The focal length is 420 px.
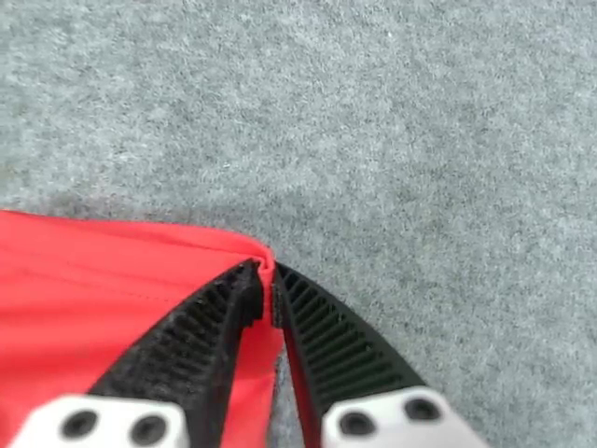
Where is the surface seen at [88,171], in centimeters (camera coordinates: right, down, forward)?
(-7.7, -1.7, 15.9)

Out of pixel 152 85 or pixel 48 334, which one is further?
pixel 152 85

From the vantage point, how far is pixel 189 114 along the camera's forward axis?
0.558 feet

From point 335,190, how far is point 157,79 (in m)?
0.085

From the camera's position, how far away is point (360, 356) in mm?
93

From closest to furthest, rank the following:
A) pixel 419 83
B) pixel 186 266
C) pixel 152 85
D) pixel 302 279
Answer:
pixel 302 279 → pixel 186 266 → pixel 152 85 → pixel 419 83

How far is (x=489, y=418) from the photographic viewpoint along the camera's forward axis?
17.2 cm

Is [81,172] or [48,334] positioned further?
[81,172]

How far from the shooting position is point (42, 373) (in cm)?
13.8

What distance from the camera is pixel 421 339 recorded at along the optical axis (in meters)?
0.172

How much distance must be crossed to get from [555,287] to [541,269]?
10mm

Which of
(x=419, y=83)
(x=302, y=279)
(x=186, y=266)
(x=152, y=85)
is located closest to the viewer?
(x=302, y=279)

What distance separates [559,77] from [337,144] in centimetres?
12.3

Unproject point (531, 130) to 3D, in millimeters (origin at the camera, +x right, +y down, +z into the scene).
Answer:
(112, -41, 201)

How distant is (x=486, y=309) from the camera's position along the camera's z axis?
0.180 m

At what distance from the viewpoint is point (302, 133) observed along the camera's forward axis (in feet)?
0.584

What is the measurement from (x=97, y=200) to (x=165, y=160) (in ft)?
0.095

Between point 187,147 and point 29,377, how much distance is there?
3.78 inches

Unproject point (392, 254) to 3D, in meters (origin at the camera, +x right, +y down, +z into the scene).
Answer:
(0.041, 0.015, 0.176)

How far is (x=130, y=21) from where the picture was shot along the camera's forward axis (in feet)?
0.568

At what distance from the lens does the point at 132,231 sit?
149 millimetres

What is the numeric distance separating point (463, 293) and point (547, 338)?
0.043 metres

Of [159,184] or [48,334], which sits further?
[159,184]
